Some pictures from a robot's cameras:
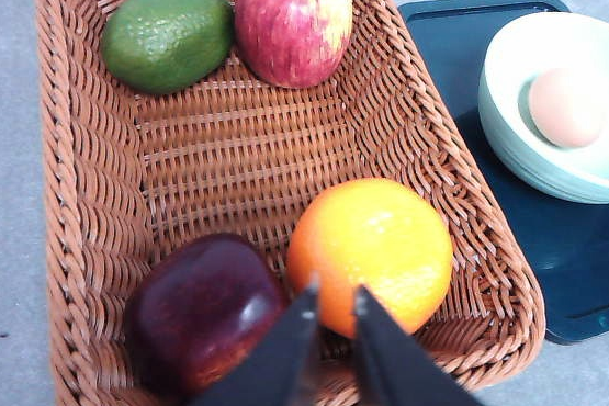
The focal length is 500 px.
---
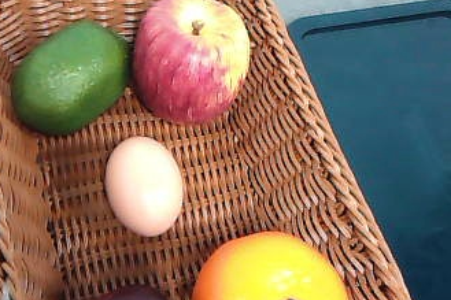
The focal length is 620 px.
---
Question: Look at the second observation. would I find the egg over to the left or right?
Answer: left

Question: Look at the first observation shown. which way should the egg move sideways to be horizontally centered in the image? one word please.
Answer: left

